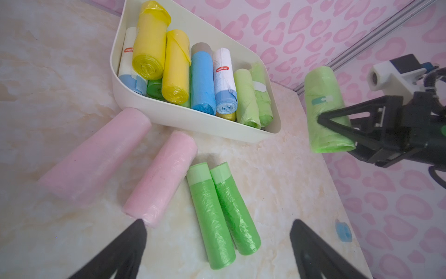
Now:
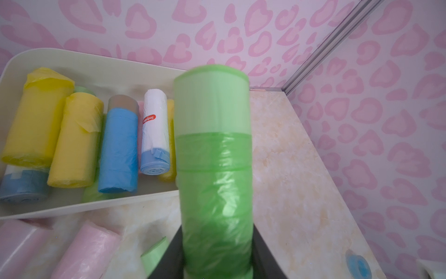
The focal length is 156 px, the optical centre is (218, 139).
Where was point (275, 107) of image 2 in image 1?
[290, 101]
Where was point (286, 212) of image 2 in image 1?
[298, 179]
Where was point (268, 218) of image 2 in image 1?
[286, 178]
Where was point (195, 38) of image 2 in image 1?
[252, 22]
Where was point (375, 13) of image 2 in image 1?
[379, 43]
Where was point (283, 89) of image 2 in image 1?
[295, 90]
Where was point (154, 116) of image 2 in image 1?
[227, 68]
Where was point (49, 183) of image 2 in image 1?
[164, 87]
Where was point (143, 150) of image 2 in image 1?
[221, 89]
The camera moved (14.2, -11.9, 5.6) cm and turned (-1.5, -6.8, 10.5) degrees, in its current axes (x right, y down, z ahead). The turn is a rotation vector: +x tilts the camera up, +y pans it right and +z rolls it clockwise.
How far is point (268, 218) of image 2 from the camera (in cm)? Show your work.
In image 1: (286, 178)
Lens distortion: small, but non-square pixels can throw off triangulation
Estimated depth ≈ 35.9 cm
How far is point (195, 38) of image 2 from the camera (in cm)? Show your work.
In image 1: (252, 22)
Lens distortion: small, but non-square pixels can throw off triangulation
Estimated depth ≈ 36.5 cm
